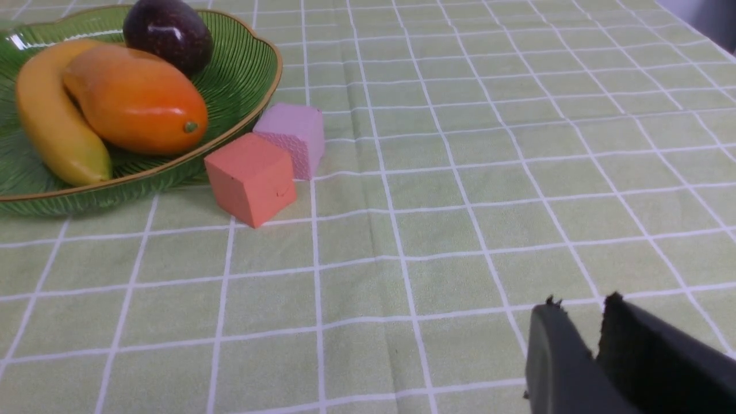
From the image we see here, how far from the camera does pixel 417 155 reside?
35.8 centimetres

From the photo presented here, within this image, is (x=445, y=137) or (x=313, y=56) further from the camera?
(x=313, y=56)

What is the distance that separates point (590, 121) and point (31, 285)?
373mm

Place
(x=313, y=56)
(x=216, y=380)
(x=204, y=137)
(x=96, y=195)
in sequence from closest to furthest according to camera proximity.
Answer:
(x=216, y=380), (x=96, y=195), (x=204, y=137), (x=313, y=56)

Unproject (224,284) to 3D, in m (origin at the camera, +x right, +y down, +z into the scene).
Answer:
(-0.081, 0.036, 0.274)

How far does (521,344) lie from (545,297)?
1.32 inches

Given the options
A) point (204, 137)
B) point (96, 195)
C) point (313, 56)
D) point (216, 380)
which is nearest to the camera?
point (216, 380)

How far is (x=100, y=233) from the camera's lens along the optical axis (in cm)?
30.1

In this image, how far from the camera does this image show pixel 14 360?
0.790 ft

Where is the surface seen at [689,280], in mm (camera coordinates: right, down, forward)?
(164, 34, 276)

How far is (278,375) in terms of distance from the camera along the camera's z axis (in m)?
0.235

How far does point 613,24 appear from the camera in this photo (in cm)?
51.1

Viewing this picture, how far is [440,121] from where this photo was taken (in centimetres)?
38.9

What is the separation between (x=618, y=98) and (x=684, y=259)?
17.2 cm

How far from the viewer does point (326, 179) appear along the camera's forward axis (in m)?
0.338

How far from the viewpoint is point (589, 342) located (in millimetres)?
250

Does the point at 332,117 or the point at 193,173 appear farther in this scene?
the point at 332,117

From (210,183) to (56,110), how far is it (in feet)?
0.344

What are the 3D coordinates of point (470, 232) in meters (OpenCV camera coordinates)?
(0.053, 0.009, 0.303)

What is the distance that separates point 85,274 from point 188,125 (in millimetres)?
106

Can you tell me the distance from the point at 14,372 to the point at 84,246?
0.079 metres

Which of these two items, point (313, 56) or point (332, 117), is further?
point (313, 56)

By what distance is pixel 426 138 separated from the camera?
37.2 centimetres
